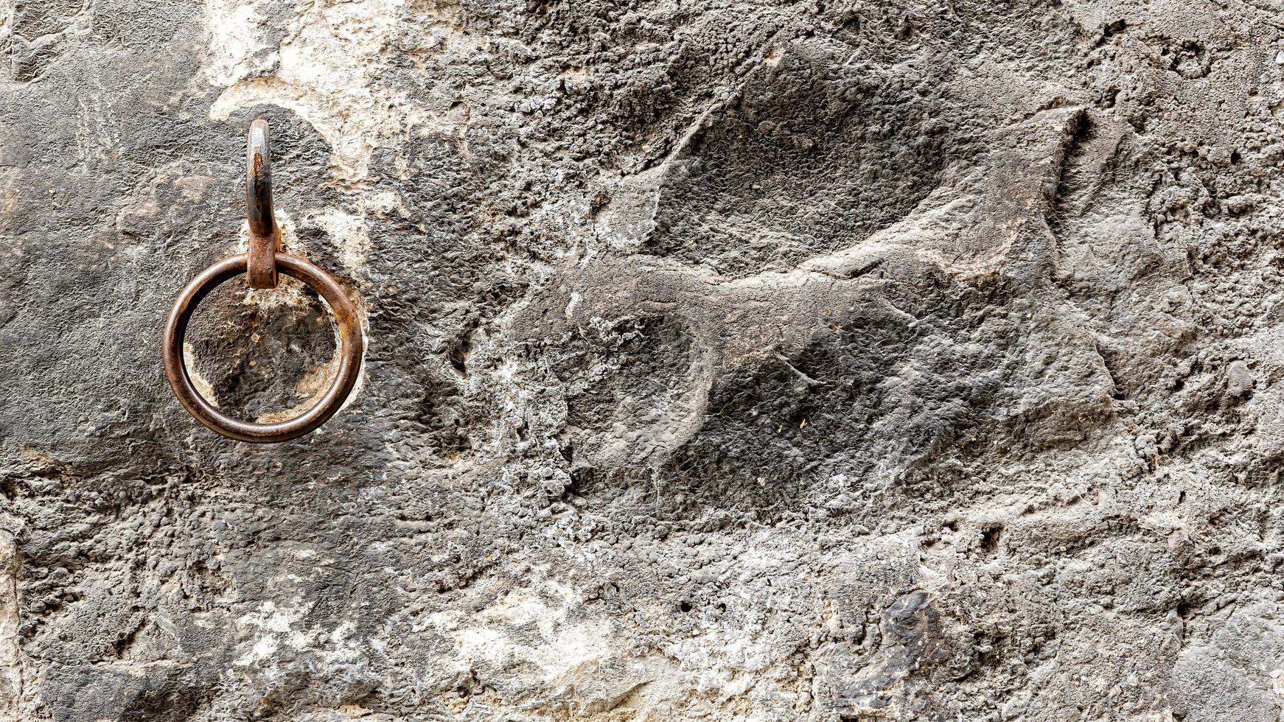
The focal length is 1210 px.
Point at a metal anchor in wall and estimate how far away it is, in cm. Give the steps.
Location: (262, 278)
Edge pixels: (259, 119), (264, 443)
Span in pixels = √((264 - 259)² + (443 - 119)²) = 324 px
Actual span ≈ 19.5 cm
Depth = focal length · actual span / span in pixels = 1210 · 19.5 / 324 = 72.8 cm
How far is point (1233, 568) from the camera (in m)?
0.782
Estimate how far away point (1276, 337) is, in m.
0.793
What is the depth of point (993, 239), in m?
0.797
